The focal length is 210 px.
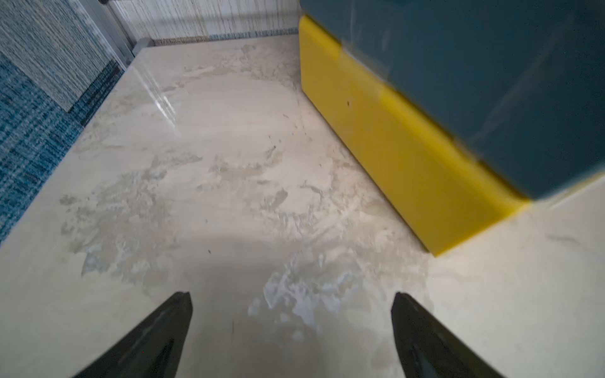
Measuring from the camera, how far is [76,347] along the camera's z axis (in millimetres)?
135

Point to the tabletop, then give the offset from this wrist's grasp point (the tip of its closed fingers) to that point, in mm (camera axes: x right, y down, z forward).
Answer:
(228, 131), offset (-72, -105, 135)

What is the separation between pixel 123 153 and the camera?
0.228m

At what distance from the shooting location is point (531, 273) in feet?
0.438

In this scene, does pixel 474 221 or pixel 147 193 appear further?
pixel 147 193

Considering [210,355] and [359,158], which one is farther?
[359,158]

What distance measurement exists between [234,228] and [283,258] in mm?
46

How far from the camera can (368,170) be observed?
175 millimetres

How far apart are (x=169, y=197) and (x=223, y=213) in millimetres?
56

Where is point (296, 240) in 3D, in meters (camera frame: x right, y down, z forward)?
(0.001, 0.040, 0.160)

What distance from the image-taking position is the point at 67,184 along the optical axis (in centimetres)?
21.3

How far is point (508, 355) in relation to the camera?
0.376 ft

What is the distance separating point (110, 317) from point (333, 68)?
0.765 ft

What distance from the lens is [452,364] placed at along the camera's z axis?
6.9 centimetres

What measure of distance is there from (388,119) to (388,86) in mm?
18

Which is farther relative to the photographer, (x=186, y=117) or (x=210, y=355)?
(x=186, y=117)

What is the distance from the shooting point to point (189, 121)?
0.245 metres

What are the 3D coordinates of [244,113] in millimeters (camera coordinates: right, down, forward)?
(-58, -77, 244)
